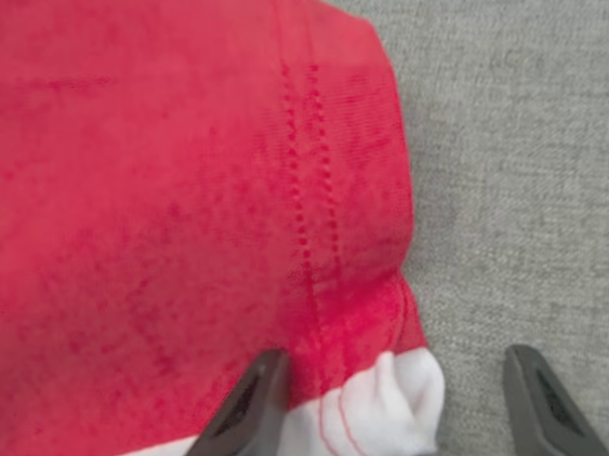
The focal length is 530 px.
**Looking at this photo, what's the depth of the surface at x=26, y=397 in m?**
around 0.109 meters

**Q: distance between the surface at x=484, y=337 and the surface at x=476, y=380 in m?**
around 0.008 meters

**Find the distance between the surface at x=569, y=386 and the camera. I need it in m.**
around 0.082 meters

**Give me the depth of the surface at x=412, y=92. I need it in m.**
around 0.124 meters

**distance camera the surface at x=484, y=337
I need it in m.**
around 0.092 meters

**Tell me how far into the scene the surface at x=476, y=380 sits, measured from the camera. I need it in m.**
around 0.089 meters

